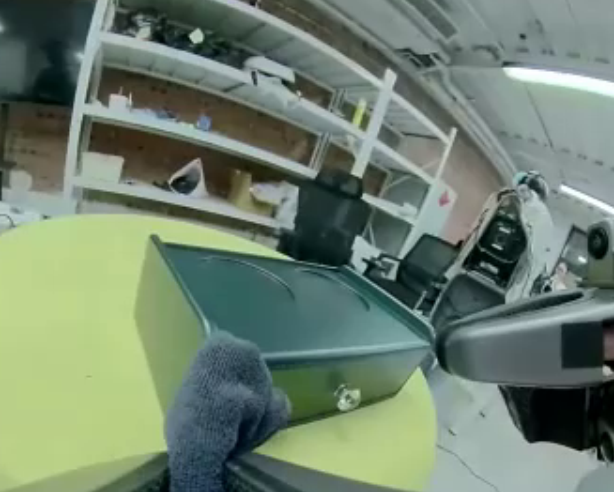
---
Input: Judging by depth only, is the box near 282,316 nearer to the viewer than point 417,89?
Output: yes
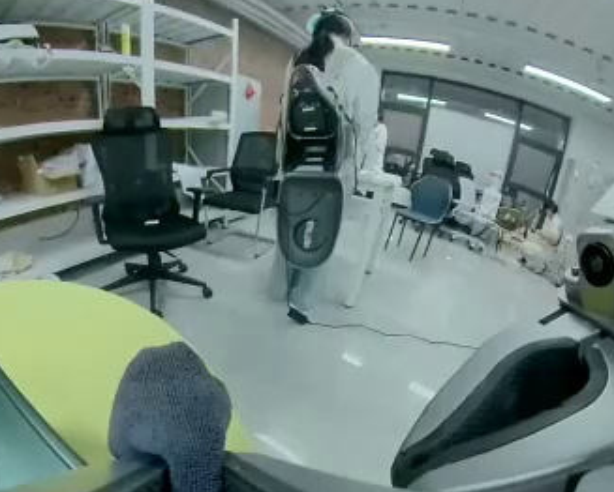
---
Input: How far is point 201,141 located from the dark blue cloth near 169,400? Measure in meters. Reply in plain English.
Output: Straight-line distance, point 201,141 to the dark blue cloth near 169,400: 3.412 m.
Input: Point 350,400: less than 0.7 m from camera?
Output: no
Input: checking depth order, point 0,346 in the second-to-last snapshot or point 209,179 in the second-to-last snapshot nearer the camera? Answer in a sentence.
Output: Of point 0,346 in the second-to-last snapshot and point 209,179 in the second-to-last snapshot, the shallower in depth is point 0,346 in the second-to-last snapshot.
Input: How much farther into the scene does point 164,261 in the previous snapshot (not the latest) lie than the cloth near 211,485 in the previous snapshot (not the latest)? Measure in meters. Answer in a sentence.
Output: Relative to the cloth near 211,485 in the previous snapshot (not the latest), point 164,261 in the previous snapshot (not the latest) is further back by 0.109 m.
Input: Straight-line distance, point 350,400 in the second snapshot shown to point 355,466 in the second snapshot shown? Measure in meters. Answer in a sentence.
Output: Taking depth into account, point 350,400 in the second snapshot shown and point 355,466 in the second snapshot shown are 0.332 m apart.
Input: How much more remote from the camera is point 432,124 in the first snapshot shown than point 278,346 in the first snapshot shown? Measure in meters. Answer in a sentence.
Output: Seen from the camera, point 432,124 in the first snapshot shown lies further off than point 278,346 in the first snapshot shown by about 2.676 m.
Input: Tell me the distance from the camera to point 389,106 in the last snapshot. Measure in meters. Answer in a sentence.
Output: The depth of point 389,106 in the last snapshot is 6.231 m.
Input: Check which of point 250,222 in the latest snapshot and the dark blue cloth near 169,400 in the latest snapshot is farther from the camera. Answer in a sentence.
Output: Between point 250,222 in the latest snapshot and the dark blue cloth near 169,400 in the latest snapshot, the object deeper in the scene is point 250,222 in the latest snapshot.
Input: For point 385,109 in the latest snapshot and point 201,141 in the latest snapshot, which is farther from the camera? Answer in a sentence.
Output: Seen from the camera, of point 385,109 in the latest snapshot and point 201,141 in the latest snapshot the further one is point 385,109 in the latest snapshot.
